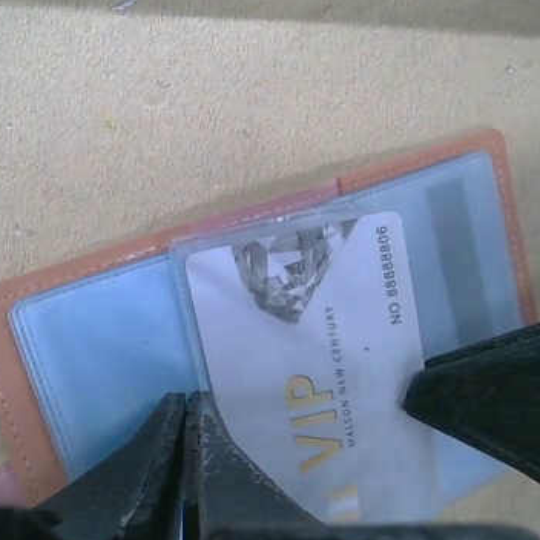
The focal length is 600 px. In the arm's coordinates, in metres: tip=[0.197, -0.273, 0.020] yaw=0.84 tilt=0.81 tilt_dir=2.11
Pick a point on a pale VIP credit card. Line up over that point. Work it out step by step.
Pale VIP credit card: pixel (318, 362)
Going straight down, the gripper lands at: (175, 398)
Offset right in the image: about 0.039 m
Offset up in the image: about 0.008 m
Image right, in the arm's axes = (cos(yaw), sin(yaw)) = (cos(0.84), sin(0.84)) = (0.667, 0.745)
Image up, in the arm's axes = (-sin(yaw), cos(yaw)) = (-0.745, 0.667)
Move = offset right * image right + offset up * image up = 0.039 * (0.667, 0.745) + 0.008 * (-0.745, 0.667) = (0.020, 0.034) m
Goal = tip + move = (0.197, -0.273) + (0.020, 0.034) = (0.217, -0.239) m
Distance to move = sqrt(0.020^2 + 0.034^2) = 0.039 m
Already lined up (within 0.02 m)? 0.039 >= 0.02, so no
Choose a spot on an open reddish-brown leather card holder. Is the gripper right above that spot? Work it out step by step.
Open reddish-brown leather card holder: pixel (88, 370)
Going straight down, the gripper lands at: (175, 398)
Offset right in the image: about -0.023 m
Offset up in the image: about 0.009 m
Image right, in the arm's axes = (cos(yaw), sin(yaw)) = (cos(0.84), sin(0.84)) = (0.667, 0.745)
Image up, in the arm's axes = (-sin(yaw), cos(yaw)) = (-0.745, 0.667)
Move = offset right * image right + offset up * image up = -0.023 * (0.667, 0.745) + 0.009 * (-0.745, 0.667) = (-0.022, -0.011) m
Goal = tip + move = (0.197, -0.273) + (-0.022, -0.011) = (0.175, -0.284) m
Distance to move = sqrt((-0.022)^2 + (-0.011)^2) = 0.025 m
Lined up (within 0.02 m)? 0.025 >= 0.02, so no
